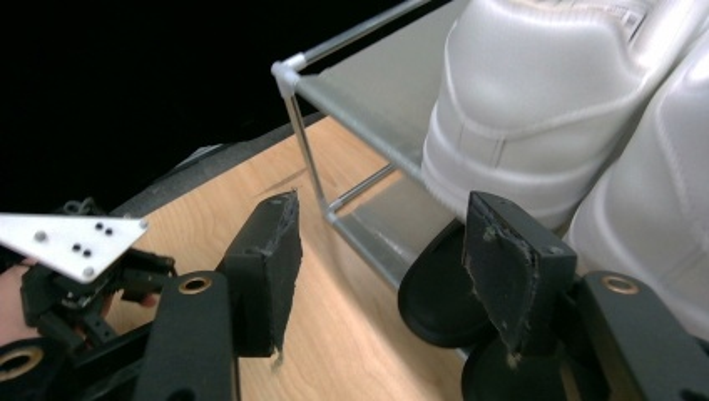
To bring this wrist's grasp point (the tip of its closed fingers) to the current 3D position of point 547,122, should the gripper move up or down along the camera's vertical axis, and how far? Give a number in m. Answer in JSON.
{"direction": "up", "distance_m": 0.034}

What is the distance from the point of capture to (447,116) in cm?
15.8

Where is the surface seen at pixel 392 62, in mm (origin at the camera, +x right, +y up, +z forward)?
(30, 108, 285)

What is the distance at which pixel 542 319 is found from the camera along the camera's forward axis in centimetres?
7.3

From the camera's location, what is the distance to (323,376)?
1.086ft

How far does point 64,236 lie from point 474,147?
0.264 meters

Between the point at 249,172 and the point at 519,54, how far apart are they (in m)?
0.430

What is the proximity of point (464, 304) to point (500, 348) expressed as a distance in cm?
4.4

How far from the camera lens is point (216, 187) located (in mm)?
494

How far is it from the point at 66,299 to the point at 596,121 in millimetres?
339

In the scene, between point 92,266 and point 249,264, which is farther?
point 92,266

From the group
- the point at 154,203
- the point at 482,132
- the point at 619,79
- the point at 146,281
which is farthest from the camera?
the point at 154,203

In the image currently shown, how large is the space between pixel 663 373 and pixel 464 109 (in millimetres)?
114

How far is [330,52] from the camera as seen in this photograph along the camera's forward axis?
30.0 cm

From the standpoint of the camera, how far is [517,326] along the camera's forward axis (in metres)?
0.075

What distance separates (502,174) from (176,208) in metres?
0.444

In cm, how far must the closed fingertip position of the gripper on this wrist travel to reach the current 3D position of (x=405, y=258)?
28.5

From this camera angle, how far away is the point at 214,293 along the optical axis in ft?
0.217

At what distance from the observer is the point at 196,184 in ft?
4.552

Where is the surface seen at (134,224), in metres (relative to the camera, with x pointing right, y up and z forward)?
(-0.164, -0.019, 0.271)

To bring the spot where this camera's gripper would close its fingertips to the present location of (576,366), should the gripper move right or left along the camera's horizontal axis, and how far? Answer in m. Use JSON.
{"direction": "right", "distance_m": 0.032}

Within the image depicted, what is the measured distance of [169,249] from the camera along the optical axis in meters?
0.440

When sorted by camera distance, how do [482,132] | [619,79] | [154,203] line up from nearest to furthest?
[619,79] < [482,132] < [154,203]

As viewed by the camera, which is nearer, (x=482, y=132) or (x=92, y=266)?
(x=482, y=132)

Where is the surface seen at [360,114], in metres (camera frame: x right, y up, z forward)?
(0.005, 0.058, 0.247)

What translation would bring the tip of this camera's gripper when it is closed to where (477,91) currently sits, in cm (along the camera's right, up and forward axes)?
(3.8, 4.8, 2.5)

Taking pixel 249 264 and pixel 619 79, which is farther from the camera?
pixel 619 79
